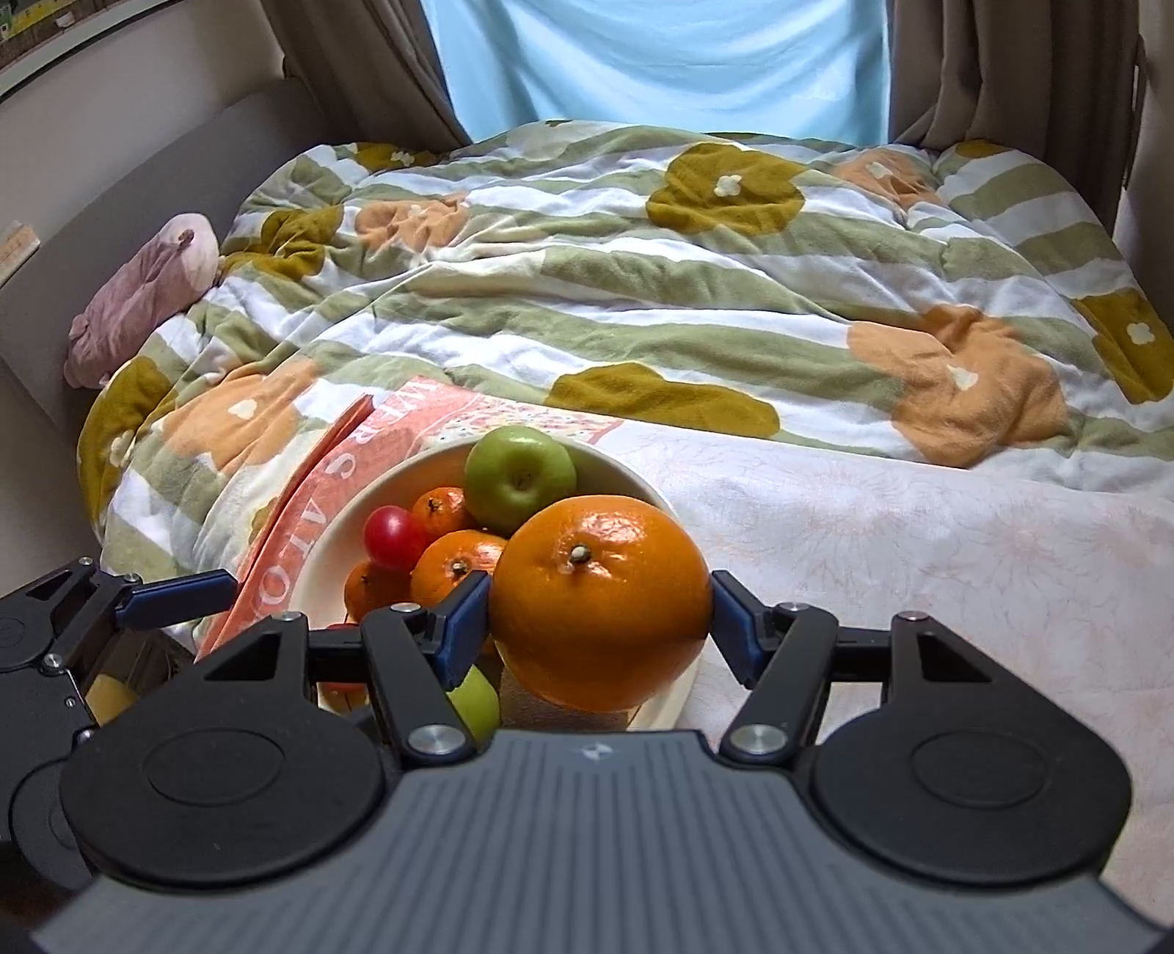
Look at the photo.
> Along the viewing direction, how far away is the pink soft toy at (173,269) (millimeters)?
around 738 millimeters
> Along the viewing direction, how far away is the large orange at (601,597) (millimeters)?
around 114 millimeters
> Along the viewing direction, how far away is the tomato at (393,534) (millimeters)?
around 233 millimeters
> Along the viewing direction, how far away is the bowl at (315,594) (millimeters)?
around 249 millimeters
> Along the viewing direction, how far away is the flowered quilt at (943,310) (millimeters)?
around 572 millimeters
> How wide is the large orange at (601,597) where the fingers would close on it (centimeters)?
around 5.1 centimeters
